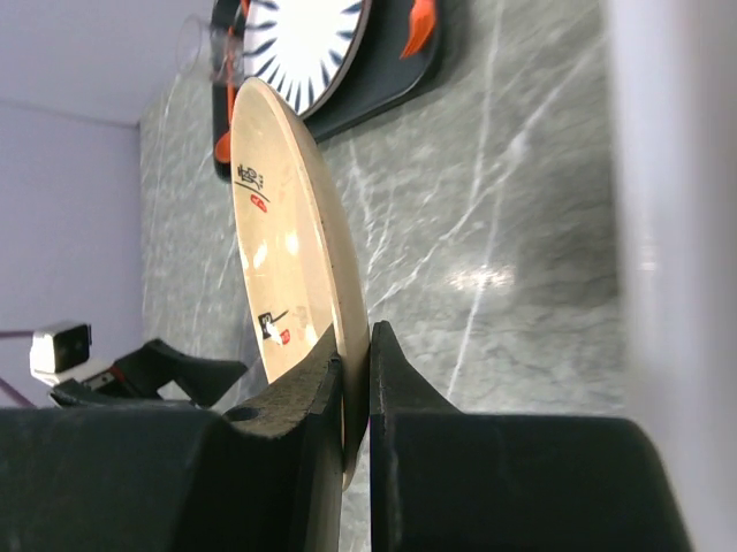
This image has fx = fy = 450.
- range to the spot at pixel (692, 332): 11.6 centimetres
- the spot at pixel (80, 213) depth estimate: 78.4 centimetres
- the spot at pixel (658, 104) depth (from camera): 11.8 centimetres
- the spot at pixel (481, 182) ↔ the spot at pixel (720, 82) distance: 18.5 centimetres
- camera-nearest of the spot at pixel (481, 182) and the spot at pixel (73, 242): the spot at pixel (481, 182)
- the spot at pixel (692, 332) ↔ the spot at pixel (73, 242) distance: 89.7 centimetres
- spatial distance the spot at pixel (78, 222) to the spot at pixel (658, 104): 89.2 centimetres
